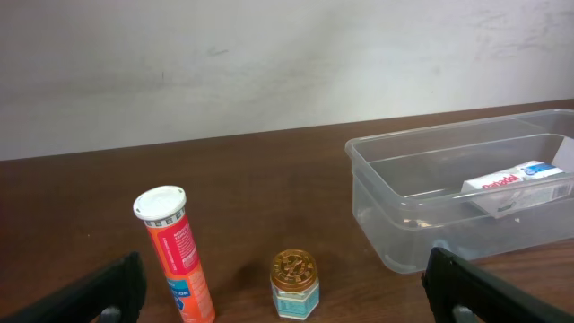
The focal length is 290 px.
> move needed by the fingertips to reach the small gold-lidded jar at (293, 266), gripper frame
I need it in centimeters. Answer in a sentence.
Go 0.6 cm to the right, 11.5 cm down and 11.2 cm forward.
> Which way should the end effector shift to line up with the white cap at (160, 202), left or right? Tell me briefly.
Left, that's it.
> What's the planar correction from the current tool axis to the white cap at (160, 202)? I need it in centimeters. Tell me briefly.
Shift 8.6 cm to the left and 3.9 cm down.
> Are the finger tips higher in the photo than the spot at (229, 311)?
Yes.
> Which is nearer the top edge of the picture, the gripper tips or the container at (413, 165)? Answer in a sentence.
The container at (413, 165) is nearer the top of the picture than the gripper tips.
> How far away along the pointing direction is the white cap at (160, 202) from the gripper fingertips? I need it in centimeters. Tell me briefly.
That'd be 9.4 cm.
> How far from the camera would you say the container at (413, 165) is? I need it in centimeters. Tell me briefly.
Close to 37.2 cm.
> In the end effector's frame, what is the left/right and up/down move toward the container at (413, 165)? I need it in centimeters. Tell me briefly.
Shift 16.2 cm to the right and 9.5 cm down.
